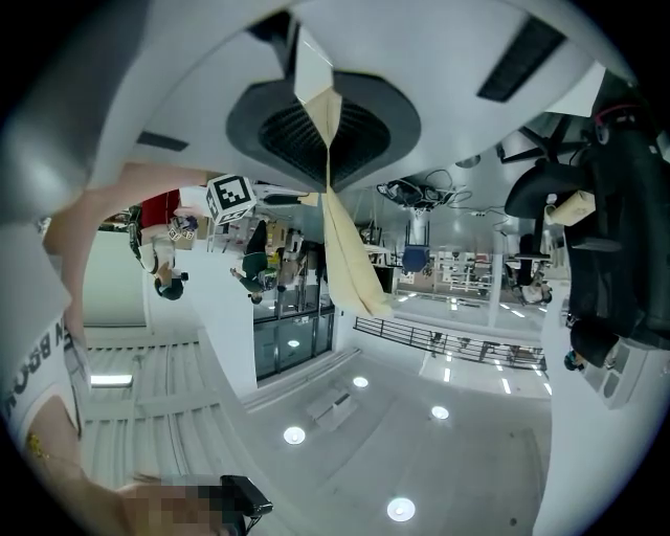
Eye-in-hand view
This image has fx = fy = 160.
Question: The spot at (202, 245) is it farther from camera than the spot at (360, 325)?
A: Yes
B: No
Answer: B: No

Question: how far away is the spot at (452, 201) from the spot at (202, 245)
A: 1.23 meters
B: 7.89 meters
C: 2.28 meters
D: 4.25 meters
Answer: D: 4.25 meters

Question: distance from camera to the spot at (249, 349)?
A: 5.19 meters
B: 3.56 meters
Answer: B: 3.56 meters

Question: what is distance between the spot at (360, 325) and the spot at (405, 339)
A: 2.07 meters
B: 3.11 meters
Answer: A: 2.07 meters

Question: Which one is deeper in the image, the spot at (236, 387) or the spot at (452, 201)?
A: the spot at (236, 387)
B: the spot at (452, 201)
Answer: A: the spot at (236, 387)

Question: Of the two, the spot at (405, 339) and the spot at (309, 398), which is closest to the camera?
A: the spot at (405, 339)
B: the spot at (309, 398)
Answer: B: the spot at (309, 398)

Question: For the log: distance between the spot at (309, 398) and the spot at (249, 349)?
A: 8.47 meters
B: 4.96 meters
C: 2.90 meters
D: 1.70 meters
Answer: C: 2.90 meters

